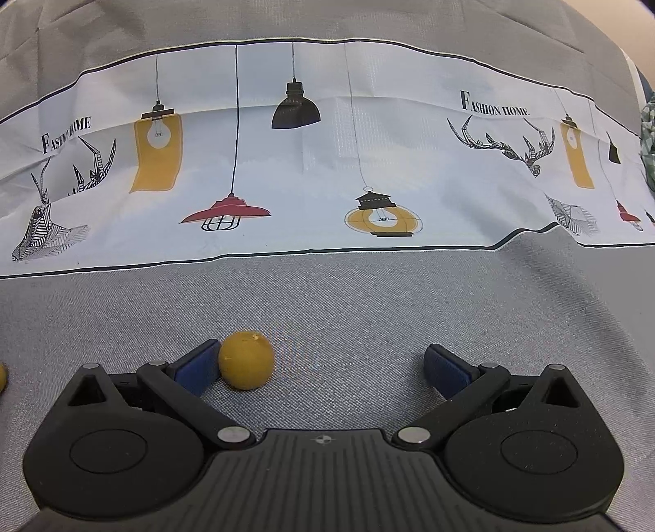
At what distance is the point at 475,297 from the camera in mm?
177

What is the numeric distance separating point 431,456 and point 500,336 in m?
0.13

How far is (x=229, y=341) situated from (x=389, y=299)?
0.319ft

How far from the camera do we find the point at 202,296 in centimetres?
17.6

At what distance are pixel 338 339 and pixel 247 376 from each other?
0.05 meters

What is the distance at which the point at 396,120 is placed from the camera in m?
0.33

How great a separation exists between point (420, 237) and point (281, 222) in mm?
111

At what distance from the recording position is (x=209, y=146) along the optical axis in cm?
31.0

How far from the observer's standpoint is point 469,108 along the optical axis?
0.35 m

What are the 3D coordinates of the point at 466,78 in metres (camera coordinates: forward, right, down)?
(0.335, 0.201, -0.278)

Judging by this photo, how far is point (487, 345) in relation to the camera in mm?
147

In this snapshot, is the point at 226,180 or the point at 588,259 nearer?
the point at 588,259

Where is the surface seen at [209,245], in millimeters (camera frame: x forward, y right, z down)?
(218, -86, -22)

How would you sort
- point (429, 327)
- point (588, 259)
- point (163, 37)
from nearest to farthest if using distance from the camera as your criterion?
point (429, 327) → point (588, 259) → point (163, 37)

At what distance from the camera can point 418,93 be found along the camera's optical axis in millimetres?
330

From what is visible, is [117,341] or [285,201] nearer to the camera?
[117,341]

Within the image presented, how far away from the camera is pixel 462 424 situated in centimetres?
6.0

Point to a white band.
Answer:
(328, 164)
